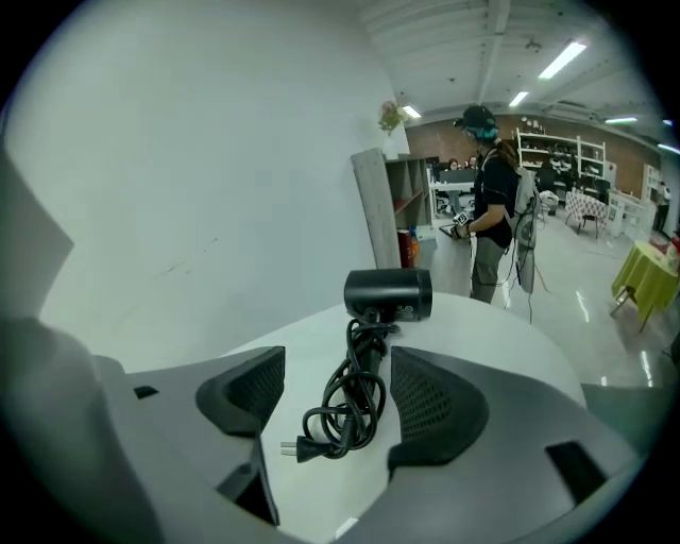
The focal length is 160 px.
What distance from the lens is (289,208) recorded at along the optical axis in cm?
41.5

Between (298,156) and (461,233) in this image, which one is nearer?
(298,156)

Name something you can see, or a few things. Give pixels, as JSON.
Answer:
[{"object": "hair dryer", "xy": [389, 294]}, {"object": "person", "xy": [491, 202]}, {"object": "plug", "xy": [299, 451]}]

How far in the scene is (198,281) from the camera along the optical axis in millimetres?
268

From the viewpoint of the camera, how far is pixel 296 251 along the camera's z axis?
454mm

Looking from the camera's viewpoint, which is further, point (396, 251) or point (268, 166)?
point (396, 251)

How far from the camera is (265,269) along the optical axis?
386mm

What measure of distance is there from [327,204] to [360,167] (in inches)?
8.99

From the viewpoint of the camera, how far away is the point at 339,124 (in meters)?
0.50

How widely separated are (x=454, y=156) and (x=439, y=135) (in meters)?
0.84

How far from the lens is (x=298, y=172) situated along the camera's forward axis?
415 millimetres

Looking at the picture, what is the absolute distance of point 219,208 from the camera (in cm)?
28.2

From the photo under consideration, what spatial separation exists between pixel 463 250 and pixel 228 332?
3.863ft

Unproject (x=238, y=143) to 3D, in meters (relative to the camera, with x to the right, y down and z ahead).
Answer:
(-0.231, -0.290, 0.278)

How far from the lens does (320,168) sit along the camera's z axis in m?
0.47

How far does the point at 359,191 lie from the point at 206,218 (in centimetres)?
56.0

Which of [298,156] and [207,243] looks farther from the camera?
[298,156]

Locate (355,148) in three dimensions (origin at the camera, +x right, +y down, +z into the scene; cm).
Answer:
(7.0, -51.6, 58.7)
